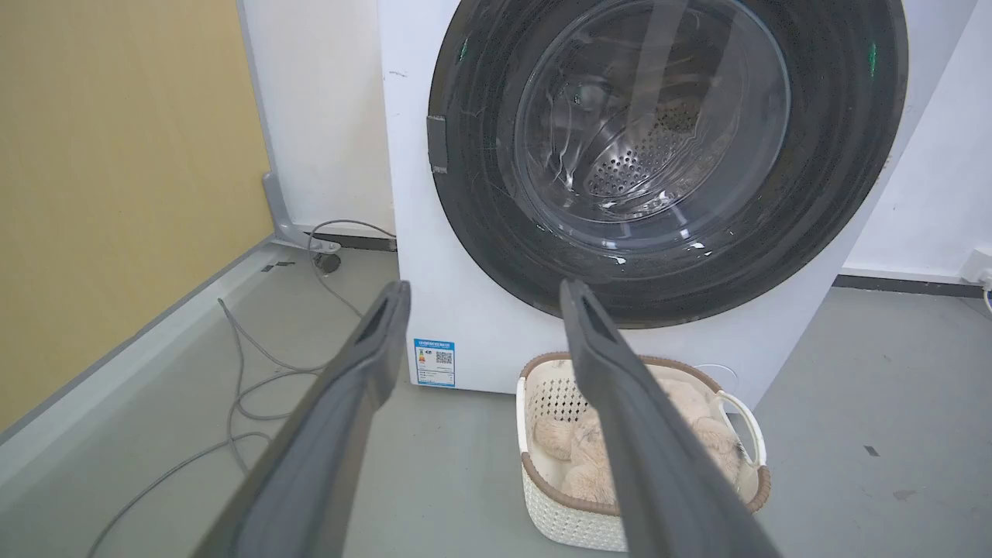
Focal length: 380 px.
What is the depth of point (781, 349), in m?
0.575
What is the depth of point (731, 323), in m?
0.557
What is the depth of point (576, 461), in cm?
53.9
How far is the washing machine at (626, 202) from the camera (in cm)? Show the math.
Actual span ≈ 59.7 cm
Opposite edges: (394, 202), (875, 202)
Span in the image = 875 - 394 = 481 px
Distance from the camera = focal length * actual span / span in the image = 380 * 59.7 / 481 = 47.2 cm
